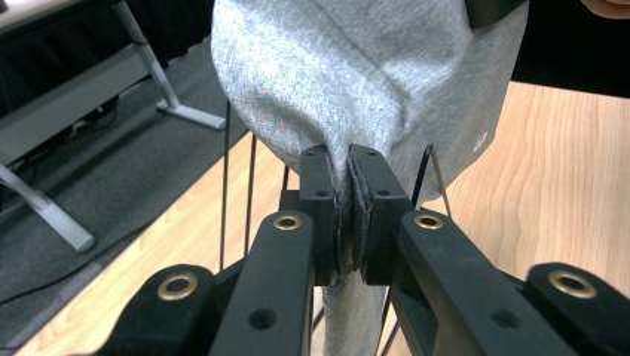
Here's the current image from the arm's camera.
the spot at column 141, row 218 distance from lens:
4.2 feet
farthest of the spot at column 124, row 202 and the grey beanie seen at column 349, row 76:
the spot at column 124, row 202
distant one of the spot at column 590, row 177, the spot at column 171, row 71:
the spot at column 171, row 71
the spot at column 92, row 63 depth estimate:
5.1 feet
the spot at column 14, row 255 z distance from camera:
4.0 feet
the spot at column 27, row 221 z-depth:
4.4 feet
